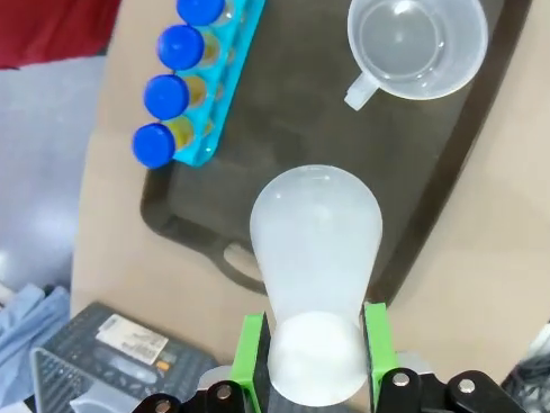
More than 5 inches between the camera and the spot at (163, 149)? yes
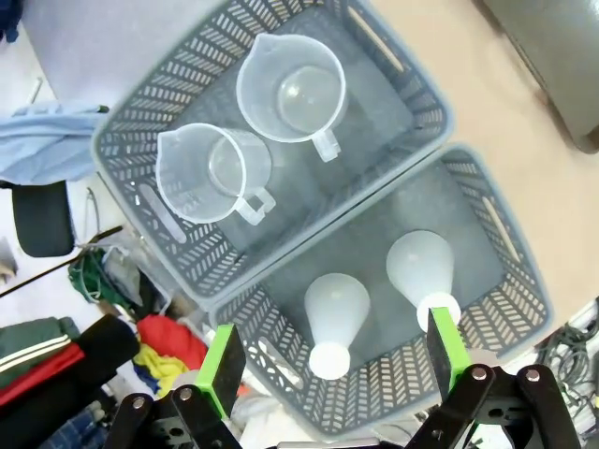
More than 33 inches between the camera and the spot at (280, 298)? no
